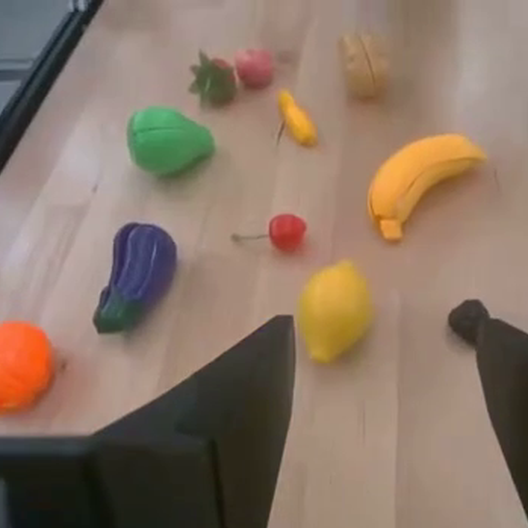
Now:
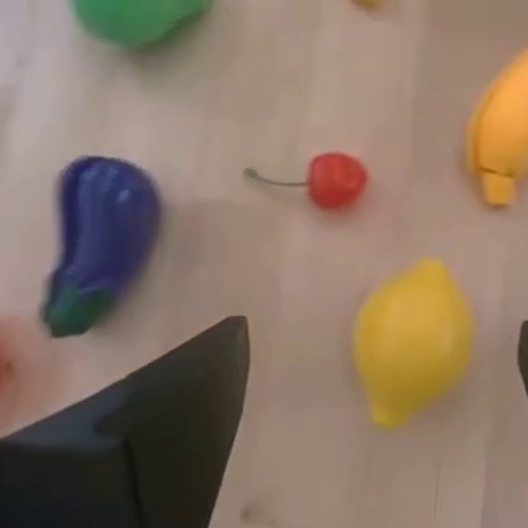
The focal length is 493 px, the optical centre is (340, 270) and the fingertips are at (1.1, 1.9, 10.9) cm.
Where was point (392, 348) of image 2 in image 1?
[319, 305]
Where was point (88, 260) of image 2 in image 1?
[130, 280]
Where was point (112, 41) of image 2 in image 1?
[152, 170]
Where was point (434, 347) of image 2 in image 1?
[346, 306]
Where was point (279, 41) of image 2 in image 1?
[253, 168]
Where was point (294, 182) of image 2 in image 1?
[261, 235]
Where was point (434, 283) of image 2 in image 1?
[345, 271]
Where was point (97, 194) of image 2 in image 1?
[138, 243]
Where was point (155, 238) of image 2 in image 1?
[172, 277]
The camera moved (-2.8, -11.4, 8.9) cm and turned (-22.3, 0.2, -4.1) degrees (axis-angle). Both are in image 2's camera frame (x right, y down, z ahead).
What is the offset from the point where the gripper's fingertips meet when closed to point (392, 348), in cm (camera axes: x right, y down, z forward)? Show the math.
Match in image 1: (319, 305)
Lens distortion: small
Without the rotation = (319, 305) rotated by (22.3, -0.2, 4.1) degrees = (321, 106)
Shift in y = 106 - 348 = -242 px
Pixels from centre = 106 - 270 = -164 px
Depth = (focal length * move down - pixels from centre * move ahead) / shift = (493 * (-11.4) - (-164) * 8.9) / (-242) = (-5620.2 - (-1459.6)) / (-242) = -4160.6 / (-242) = 17.2 cm
Right of the camera = (x - centre x) * depth / focal length = (392 - 340) * 17.2 / 493 = 1.8 cm
Down from the camera = (y - centre y) * depth / focal length = (348 - 270) * 17.2 / 493 = 2.7 cm
From the fingertips = (right, down, depth) - fingertips = (1.8, 2.7, 17.2) - (1.1, 1.9, 10.9) = (0.7, 0.8, 6.3) cm
Between the fingers? no
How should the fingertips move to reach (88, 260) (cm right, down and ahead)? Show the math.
Match in image 1: (130, 280)
Lens distortion: small
Without the rotation = (130, 280) rotated by (22.3, -0.2, 4.1) degrees = (118, 62)
Shift in y = 62 - 260 = -198 px
Pixels from centre = 62 - 270 = -208 px
Depth = (focal length * move down - pixels from centre * move ahead) / shift = (493 * (-11.4) - (-208) * 8.9) / (-198) = (-5620.2 - (-1851.2)) / (-198) = -3769 / (-198) = 19.0 cm
Right of the camera = (x - centre x) * depth / focal length = (88 - 340) * 19.0 / 493 = -9.7 cm
Down from the camera = (y - centre y) * depth / focal length = (260 - 270) * 19.0 / 493 = -0.4 cm
From the fingertips = (right, down, depth) - fingertips = (-9.7, -0.4, 19.0) - (1.1, 1.9, 10.9) = (-10.8, -2.3, 8.1) cm
Between the fingers? no
